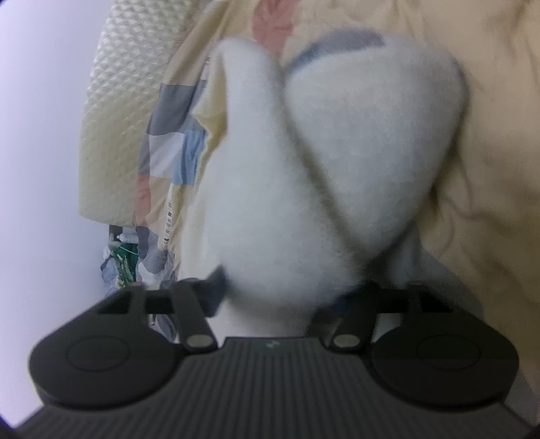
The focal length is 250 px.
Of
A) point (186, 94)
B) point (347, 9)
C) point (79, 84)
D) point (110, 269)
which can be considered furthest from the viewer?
point (110, 269)

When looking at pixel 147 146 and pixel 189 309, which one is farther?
pixel 147 146

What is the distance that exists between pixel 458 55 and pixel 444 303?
0.360ft

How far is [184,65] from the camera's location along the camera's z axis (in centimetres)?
54.4

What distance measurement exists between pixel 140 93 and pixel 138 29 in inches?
11.91

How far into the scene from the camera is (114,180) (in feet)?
3.489

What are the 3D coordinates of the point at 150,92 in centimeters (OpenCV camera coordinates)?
(-53.9, -51.1, 91.0)

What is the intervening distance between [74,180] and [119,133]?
441mm

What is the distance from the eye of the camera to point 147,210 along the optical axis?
862 mm

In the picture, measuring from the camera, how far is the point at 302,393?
40mm

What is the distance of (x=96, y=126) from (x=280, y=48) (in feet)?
3.401

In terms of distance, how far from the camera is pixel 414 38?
11.1cm

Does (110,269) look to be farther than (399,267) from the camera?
Yes

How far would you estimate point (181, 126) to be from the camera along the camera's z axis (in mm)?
676

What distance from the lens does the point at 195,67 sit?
0.552m

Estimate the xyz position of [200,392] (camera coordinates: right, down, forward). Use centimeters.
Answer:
(-1.5, 3.7, 3.9)

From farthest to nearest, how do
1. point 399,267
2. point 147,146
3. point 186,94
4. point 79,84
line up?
1. point 79,84
2. point 147,146
3. point 186,94
4. point 399,267

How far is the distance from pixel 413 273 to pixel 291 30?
1.064 feet

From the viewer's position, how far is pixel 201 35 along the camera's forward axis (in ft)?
1.633

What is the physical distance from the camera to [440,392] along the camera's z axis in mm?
32

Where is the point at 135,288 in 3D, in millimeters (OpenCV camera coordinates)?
(-51, 29, 79)

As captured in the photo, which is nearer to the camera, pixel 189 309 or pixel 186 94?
pixel 189 309

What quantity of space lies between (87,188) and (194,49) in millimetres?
969
